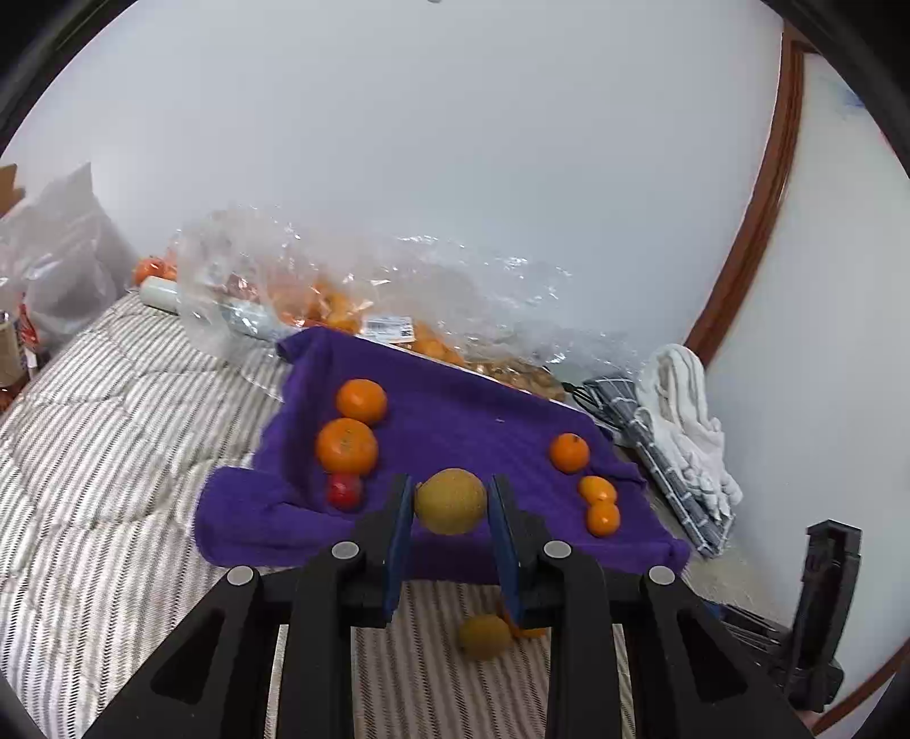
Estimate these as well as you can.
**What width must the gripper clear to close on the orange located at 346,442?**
~1.6 in

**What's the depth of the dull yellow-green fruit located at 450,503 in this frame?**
~4.6 in

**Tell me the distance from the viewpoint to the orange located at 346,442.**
~8.2 in

